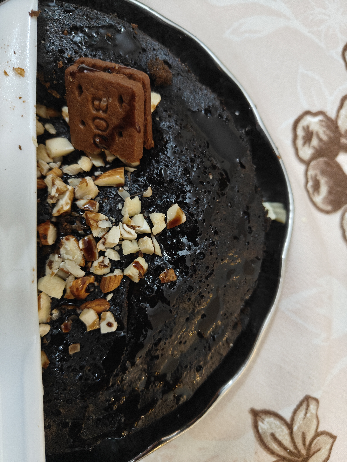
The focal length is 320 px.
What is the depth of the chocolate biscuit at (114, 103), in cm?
14.0
